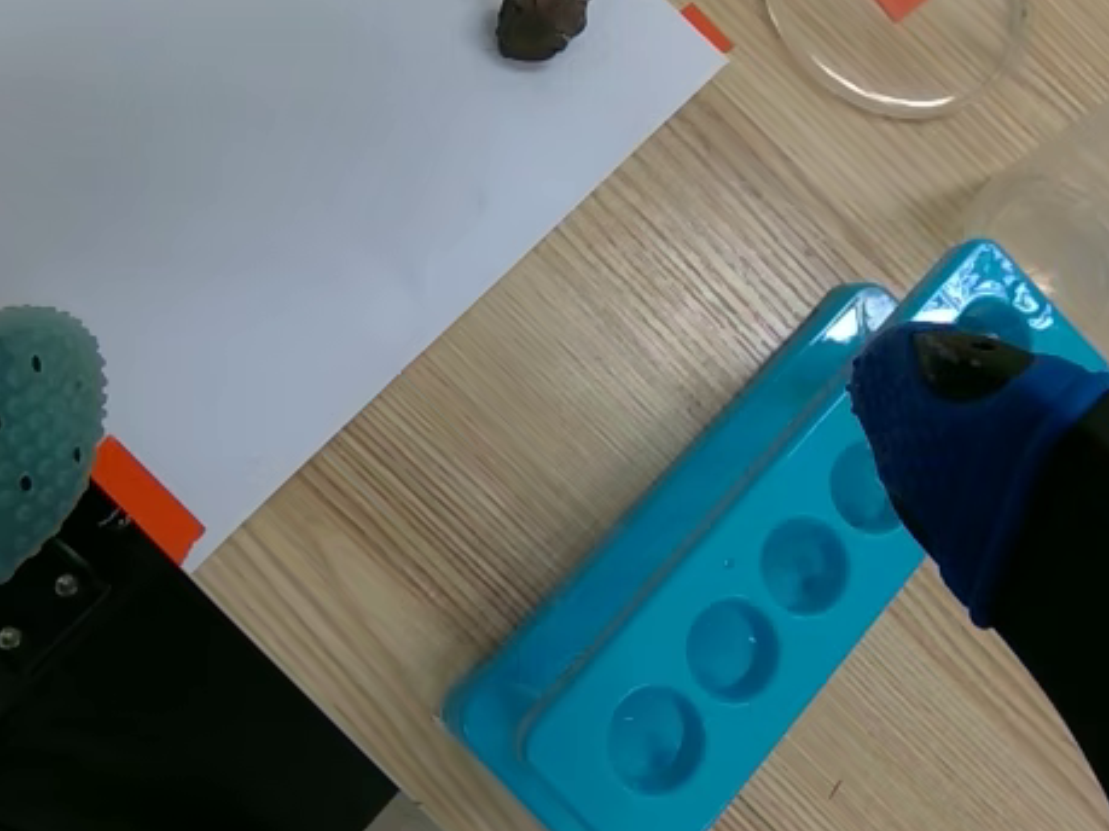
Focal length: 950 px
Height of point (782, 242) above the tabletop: 0 millimetres
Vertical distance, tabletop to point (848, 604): 53 millimetres
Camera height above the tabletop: 256 millimetres
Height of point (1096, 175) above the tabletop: 57 millimetres
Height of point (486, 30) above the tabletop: 0 millimetres
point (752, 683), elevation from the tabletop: 51 millimetres
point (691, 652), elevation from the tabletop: 50 millimetres
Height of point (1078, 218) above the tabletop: 46 millimetres
